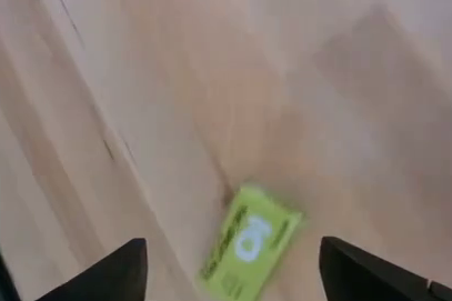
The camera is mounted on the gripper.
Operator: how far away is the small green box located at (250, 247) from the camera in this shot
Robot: It's about 152 millimeters away.
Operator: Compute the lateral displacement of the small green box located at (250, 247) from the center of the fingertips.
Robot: About 7 millimeters right.
